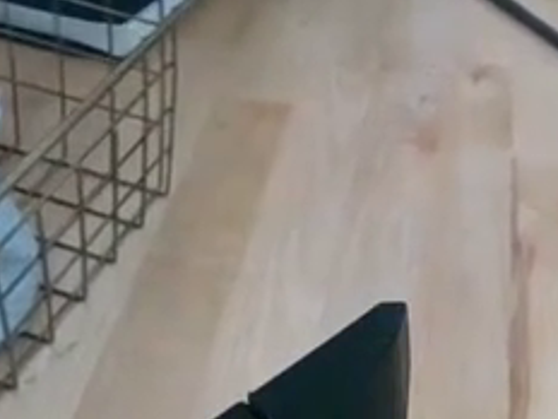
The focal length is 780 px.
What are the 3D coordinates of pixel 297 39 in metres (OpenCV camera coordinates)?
(0.014, -0.118, 0.555)

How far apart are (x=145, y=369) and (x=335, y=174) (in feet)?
0.509

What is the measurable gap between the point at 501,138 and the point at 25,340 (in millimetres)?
286

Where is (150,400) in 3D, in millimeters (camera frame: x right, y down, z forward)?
(-52, 82, 360)

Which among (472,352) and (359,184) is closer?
(472,352)

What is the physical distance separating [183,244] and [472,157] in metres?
0.177

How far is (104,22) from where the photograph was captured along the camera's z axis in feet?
1.607

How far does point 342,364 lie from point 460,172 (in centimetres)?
38.8

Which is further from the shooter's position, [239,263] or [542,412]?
[239,263]

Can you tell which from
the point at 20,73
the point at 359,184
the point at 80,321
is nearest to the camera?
the point at 80,321

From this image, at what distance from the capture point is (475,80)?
0.523 m

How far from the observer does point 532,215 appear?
433 millimetres

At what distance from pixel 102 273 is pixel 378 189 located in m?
0.151

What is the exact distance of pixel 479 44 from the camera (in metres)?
0.554

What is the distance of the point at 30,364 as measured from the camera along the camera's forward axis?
0.376m

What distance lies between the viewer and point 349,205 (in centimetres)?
44.0

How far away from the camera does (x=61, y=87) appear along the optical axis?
506mm

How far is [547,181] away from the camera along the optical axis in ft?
1.484

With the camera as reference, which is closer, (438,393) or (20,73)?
(438,393)

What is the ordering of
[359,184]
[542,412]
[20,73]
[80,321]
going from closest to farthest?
[542,412]
[80,321]
[359,184]
[20,73]

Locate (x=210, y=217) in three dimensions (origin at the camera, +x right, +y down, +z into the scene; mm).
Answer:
(-34, 4, 436)

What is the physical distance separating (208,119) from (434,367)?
214 mm

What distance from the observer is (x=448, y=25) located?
571 millimetres
